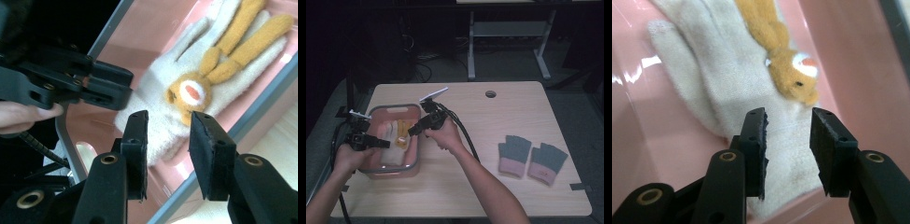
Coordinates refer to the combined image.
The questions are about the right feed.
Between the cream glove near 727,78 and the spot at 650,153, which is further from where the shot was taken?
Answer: The spot at 650,153.
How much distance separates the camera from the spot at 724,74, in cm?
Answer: ~13.3 cm.
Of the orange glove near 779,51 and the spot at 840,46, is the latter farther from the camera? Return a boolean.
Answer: True
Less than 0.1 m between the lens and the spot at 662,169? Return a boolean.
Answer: False
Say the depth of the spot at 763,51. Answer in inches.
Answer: ~5.8 in.
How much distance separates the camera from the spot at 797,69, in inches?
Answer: ~5.5 in.
